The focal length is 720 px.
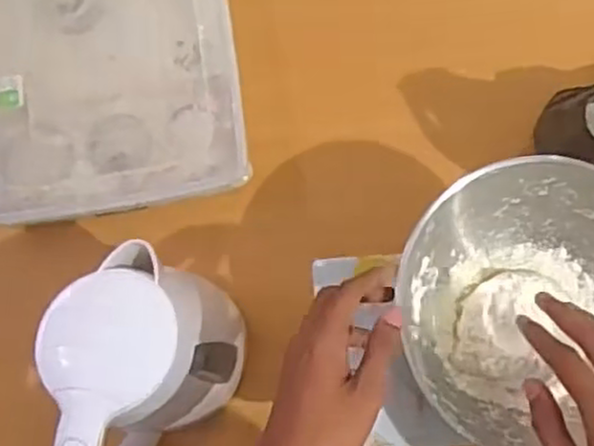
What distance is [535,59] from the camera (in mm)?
921

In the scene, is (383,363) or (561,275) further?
(561,275)

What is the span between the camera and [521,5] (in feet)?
2.953

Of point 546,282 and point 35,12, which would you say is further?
point 35,12

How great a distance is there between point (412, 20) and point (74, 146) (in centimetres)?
47.6

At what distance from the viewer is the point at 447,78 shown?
77.4 centimetres

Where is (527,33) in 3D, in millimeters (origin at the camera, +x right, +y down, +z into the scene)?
(304, -249, 912)

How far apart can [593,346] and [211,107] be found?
17.43 inches

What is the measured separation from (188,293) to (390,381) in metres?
0.177

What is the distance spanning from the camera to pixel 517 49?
925 millimetres

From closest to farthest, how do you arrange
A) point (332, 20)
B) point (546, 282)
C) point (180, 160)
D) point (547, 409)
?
point (547, 409) < point (546, 282) < point (180, 160) < point (332, 20)

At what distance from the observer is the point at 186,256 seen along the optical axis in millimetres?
737

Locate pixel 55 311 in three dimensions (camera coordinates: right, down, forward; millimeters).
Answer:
(-177, 64, 549)

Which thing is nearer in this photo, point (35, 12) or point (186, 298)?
point (186, 298)

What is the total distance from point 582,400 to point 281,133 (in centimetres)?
44.4

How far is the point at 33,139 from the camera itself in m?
0.724

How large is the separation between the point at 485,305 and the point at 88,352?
0.303m

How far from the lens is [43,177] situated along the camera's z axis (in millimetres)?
722

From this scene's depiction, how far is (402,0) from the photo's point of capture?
939 mm

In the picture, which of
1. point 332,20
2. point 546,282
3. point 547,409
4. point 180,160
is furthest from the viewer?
point 332,20

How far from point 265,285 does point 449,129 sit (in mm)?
263

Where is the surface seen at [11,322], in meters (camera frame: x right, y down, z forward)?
(-0.288, 0.099, 0.758)

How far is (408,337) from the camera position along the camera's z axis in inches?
20.85
